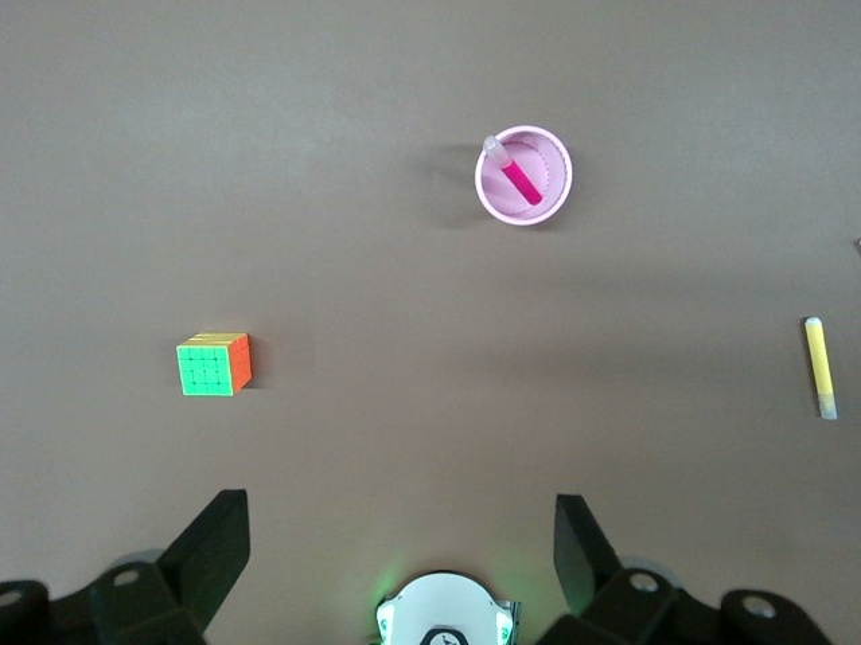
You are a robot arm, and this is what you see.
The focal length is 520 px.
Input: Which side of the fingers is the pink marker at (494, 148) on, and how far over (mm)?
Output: Around 63 millimeters right.
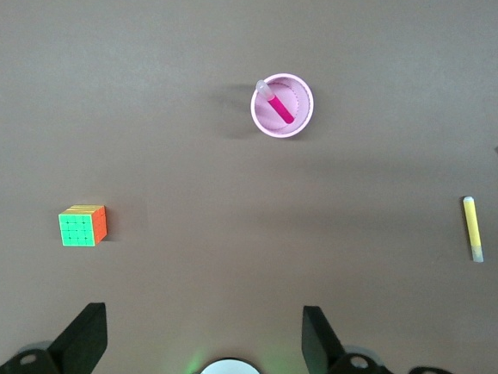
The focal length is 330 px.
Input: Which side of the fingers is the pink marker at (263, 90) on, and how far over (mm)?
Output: Around 63 millimeters right.
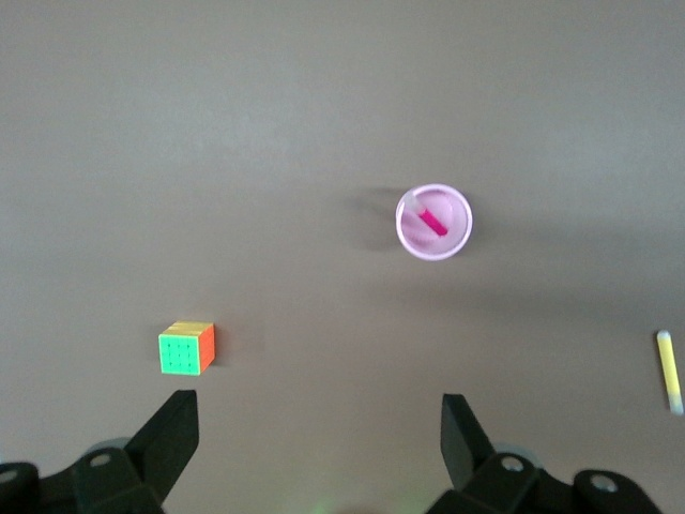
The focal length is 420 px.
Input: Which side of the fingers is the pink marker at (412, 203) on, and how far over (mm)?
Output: Around 88 millimeters right.
